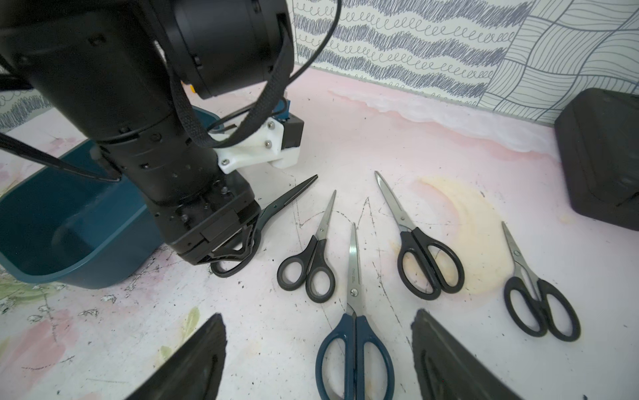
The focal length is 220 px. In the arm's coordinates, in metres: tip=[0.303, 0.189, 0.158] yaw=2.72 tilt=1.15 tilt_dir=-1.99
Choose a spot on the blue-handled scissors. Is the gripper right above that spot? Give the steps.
Blue-handled scissors: at (353, 331)
Going straight down, the gripper lands at: (319, 359)
Gap right in the image ≈ 0.032 m
Gap up in the image ≈ 0.022 m
Image right, in the arm's axes = (cos(yaw), sin(yaw)) = (cos(2.72), sin(2.72)) = (-0.912, 0.409)
Image up, in the arm's axes = (-sin(yaw), cos(yaw)) = (-0.409, -0.912)
Move = gap right · image right + gap up · image up = 0.032 · (-0.912, 0.409) + 0.022 · (-0.409, -0.912) = (-0.038, -0.007) m
New position = tip + move = (0.303, 0.189) + (-0.038, -0.007) = (0.265, 0.182) m
Distance to move = √((-0.038)² + (-0.007)²) = 0.039 m
Lined up (within 0.02 m)? 0.039 ≥ 0.02, so no
